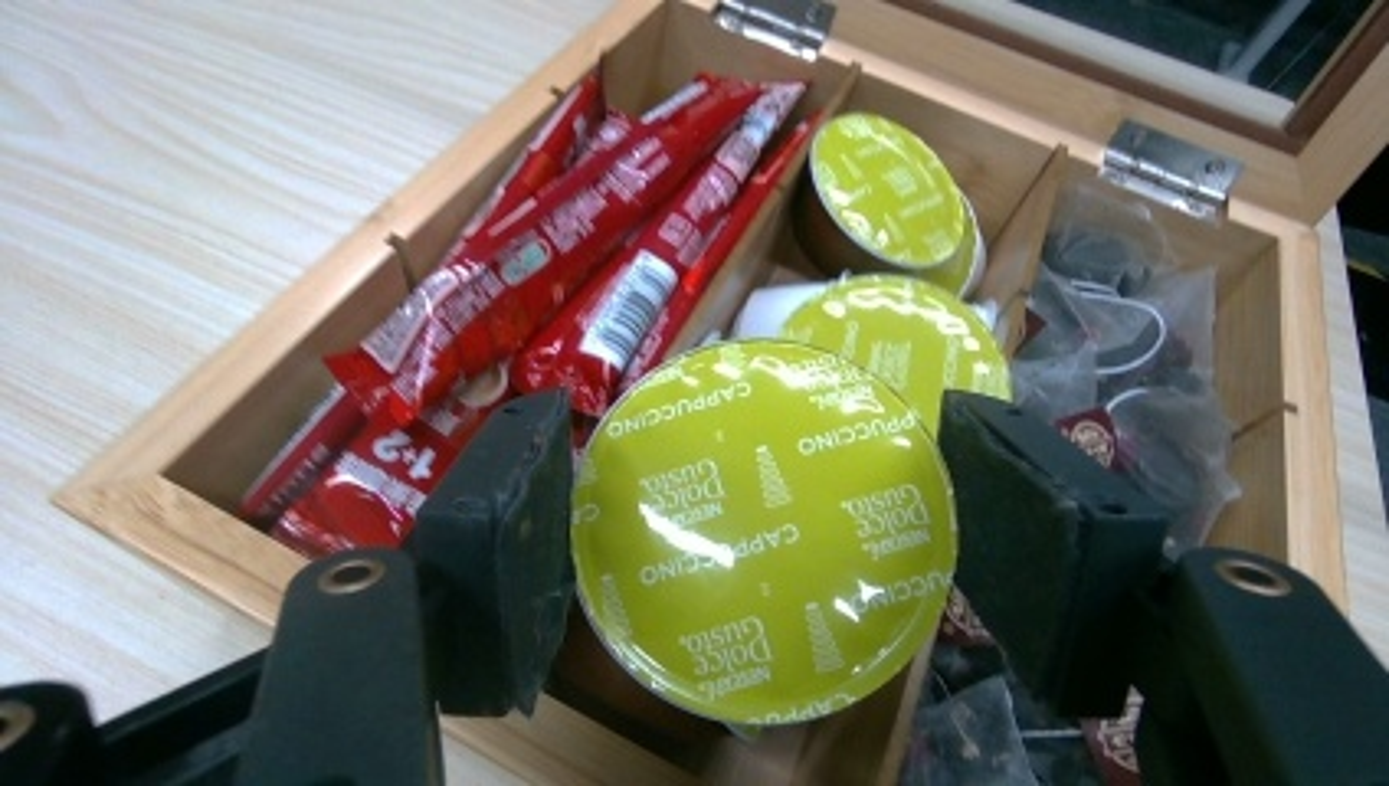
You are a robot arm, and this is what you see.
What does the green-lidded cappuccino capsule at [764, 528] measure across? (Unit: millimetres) Approximately 44 millimetres.
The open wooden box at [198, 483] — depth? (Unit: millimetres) Close to 136 millimetres.
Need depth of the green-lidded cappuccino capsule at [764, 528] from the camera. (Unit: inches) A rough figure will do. Looks like 3 inches.
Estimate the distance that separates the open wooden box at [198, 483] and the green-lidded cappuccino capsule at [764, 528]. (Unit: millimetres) approx 117 millimetres
